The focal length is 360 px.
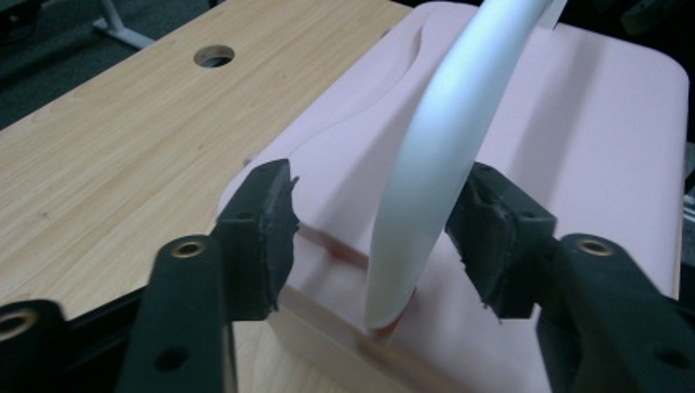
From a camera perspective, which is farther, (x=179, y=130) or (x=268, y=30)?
(x=268, y=30)

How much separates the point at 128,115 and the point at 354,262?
0.341m

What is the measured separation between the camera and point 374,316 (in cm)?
11.4

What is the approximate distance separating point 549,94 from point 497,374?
0.163m

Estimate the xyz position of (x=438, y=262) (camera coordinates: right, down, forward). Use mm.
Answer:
(35, 26, 138)

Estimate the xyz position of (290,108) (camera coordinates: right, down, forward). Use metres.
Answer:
(-0.062, -0.095, 0.385)

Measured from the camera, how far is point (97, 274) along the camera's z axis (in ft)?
0.885

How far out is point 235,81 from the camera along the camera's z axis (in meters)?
0.412

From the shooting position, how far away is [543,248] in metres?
0.078

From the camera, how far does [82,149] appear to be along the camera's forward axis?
0.344 metres

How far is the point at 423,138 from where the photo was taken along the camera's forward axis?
77mm

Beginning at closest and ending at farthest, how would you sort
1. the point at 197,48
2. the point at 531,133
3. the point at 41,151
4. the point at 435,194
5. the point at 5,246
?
the point at 435,194 < the point at 531,133 < the point at 5,246 < the point at 41,151 < the point at 197,48

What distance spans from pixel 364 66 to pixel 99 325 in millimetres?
202

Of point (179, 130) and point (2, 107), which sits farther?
point (2, 107)

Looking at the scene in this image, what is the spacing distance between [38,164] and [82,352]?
0.364 meters

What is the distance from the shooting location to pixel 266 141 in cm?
35.6

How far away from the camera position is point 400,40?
23.8 cm

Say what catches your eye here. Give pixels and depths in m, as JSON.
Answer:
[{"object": "white handle", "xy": [443, 154], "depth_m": 0.076}]
